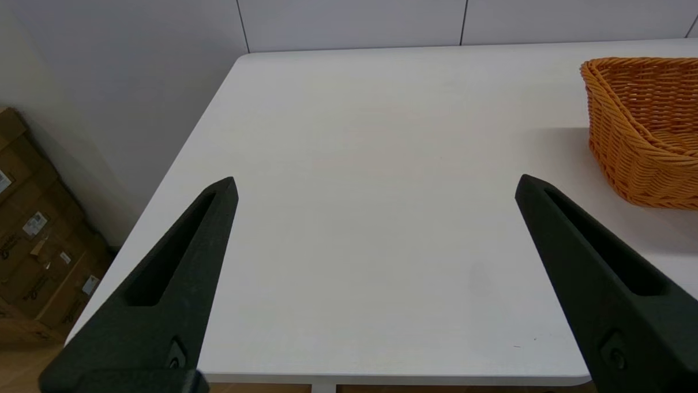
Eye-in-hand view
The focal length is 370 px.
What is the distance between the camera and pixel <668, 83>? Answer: 422 mm.
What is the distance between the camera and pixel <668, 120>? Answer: 441 mm.
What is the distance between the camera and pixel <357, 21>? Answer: 681 mm.
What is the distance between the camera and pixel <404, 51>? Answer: 695 mm.
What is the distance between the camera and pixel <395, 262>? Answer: 338 mm.
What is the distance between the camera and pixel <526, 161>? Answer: 439 mm.
